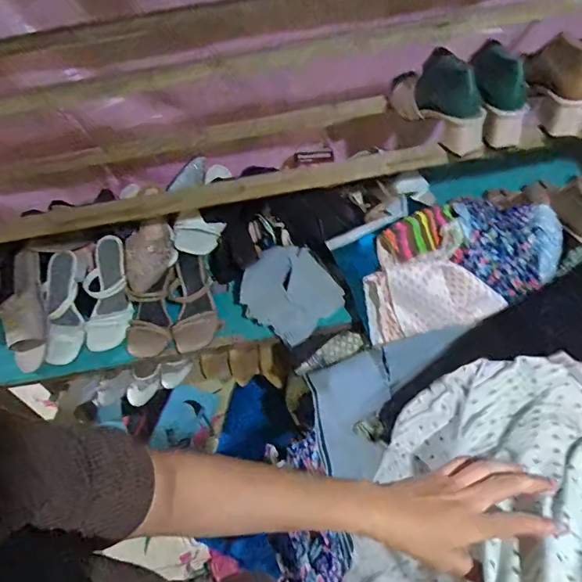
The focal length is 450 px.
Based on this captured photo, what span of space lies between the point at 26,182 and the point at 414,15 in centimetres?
84.1

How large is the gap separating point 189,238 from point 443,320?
20.19 inches

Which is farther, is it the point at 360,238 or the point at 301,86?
the point at 301,86

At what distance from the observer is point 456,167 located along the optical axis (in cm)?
109.0

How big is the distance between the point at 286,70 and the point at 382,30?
0.191 m

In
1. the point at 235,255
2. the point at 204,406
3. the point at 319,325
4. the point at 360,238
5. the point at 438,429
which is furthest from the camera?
the point at 204,406

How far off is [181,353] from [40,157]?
1.582 ft

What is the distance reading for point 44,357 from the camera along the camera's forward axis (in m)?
0.856

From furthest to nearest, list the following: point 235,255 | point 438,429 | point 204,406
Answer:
point 204,406 > point 235,255 > point 438,429

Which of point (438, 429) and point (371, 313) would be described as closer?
point (438, 429)

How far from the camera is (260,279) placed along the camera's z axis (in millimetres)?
876

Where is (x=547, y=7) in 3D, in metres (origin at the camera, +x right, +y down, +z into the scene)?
(0.476, -0.527, 0.834)

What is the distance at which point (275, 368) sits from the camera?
3.984ft

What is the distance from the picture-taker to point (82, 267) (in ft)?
2.971

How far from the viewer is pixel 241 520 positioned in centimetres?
38.6

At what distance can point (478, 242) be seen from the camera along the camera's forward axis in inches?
29.38

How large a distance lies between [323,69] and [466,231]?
41.1cm

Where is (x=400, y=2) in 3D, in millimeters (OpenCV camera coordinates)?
(194, -510, 794)

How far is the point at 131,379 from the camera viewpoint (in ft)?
3.860

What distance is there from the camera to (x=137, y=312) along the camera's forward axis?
0.895 meters

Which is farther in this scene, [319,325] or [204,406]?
[204,406]

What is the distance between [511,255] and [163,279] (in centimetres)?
61.1

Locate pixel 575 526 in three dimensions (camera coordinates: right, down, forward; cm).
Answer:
(27.3, 22.5, 43.0)
